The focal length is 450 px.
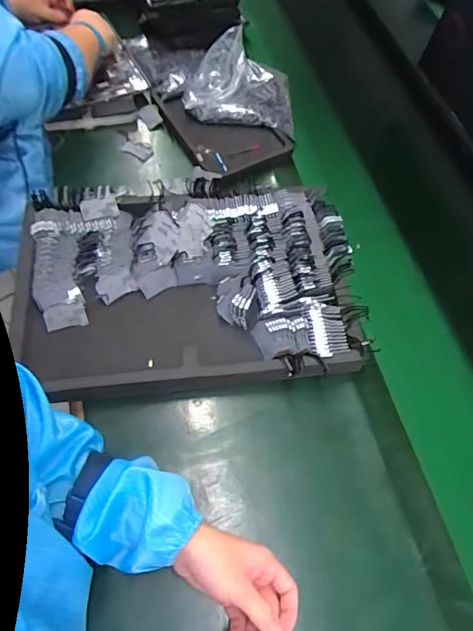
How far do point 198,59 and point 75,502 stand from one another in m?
0.74

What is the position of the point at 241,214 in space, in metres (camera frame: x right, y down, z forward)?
(0.007, -0.144, 0.640)

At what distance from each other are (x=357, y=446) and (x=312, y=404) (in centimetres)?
7.0

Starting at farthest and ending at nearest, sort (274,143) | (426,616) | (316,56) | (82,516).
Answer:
(316,56) > (274,143) > (426,616) > (82,516)

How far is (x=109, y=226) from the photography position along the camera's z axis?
630mm

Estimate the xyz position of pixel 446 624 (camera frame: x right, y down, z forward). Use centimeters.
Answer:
(21.1, 31.1, 45.3)

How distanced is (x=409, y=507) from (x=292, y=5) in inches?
49.68

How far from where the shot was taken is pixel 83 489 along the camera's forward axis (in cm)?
43.4

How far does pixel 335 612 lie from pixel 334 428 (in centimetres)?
18.6

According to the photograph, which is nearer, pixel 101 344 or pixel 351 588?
pixel 351 588

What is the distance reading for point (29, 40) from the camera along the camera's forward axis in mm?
584

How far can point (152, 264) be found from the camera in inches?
23.60

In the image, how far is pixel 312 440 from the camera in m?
0.54

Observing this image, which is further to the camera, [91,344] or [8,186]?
[8,186]

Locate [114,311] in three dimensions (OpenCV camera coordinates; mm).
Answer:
(-161, -5, 592)

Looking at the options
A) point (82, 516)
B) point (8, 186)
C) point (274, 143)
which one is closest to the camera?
point (82, 516)

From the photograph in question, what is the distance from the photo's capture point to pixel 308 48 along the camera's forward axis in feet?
4.29

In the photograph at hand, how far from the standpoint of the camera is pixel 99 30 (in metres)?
0.74

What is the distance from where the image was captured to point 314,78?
136.4 centimetres

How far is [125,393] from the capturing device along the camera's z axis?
54.0 centimetres

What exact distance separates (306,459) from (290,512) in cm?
6.2

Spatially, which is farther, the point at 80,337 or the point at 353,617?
the point at 80,337

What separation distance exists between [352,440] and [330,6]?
1.22m
